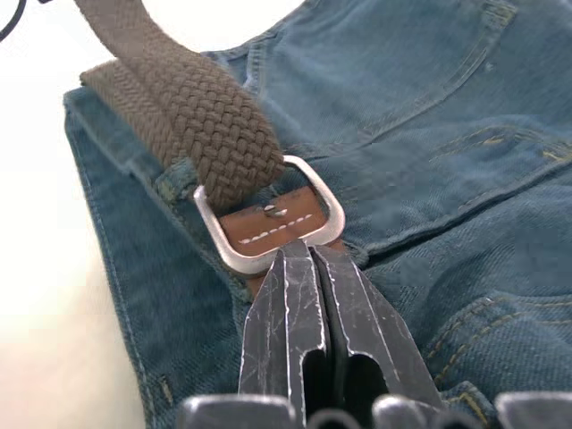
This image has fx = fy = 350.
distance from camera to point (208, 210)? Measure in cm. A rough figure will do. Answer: About 11 cm.
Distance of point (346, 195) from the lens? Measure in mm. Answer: About 147 mm.
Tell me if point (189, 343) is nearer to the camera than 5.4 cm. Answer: No.
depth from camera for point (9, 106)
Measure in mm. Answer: About 222 mm.
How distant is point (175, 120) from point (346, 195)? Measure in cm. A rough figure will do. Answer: About 7 cm.
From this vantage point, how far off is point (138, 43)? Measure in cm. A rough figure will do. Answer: About 14 cm.
